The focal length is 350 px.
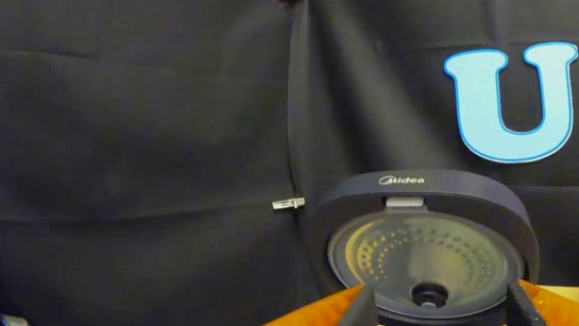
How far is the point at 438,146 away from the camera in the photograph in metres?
0.80

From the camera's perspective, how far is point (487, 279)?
0.963 feet

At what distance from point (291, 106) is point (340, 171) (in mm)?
278

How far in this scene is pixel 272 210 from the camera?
1034mm

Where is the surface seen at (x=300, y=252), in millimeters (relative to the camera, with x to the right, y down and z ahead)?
(16, 323, 1081)

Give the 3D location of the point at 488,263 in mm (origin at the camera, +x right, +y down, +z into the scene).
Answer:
(186, 122, 284)

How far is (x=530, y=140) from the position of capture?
616 mm

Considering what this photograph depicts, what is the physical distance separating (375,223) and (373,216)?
2.2 cm

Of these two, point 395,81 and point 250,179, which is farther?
point 250,179

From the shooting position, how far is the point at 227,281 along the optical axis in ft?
3.01

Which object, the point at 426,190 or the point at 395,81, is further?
the point at 395,81

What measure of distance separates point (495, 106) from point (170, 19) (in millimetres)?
887

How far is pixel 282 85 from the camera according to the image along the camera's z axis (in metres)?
1.06

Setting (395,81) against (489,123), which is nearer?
(489,123)

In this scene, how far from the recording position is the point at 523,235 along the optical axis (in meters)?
0.23

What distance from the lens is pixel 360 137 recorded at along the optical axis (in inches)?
37.43

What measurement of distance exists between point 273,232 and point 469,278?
0.76 metres

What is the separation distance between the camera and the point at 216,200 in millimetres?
924

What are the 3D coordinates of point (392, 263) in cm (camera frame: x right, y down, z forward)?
(10.4, 12.7, 34.8)

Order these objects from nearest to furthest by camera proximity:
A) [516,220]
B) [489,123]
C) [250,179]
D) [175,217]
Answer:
1. [516,220]
2. [489,123]
3. [175,217]
4. [250,179]

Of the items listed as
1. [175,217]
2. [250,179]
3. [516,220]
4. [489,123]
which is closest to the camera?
[516,220]

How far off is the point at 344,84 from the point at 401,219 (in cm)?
73.4

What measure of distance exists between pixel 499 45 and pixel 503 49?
0.01 m
